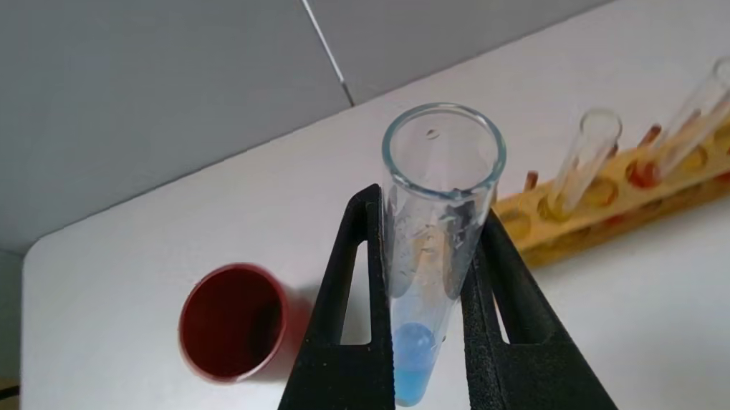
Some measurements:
From this vantage point, how far off is pixel (612, 353) in cm?
33.2 cm
Quick one: depth of pixel (688, 395) in cm?
31.0 cm
How far is pixel (89, 208) from me, looking through this camera in cm?
49.5 cm
From where this photo was taken, how far away is pixel (253, 393) in cm?
38.8 cm
I want the one farther from the camera, pixel (143, 144) or pixel (209, 280).
pixel (143, 144)
Need depth of pixel (514, 213) from the camera. In cm, please.
30.3 cm
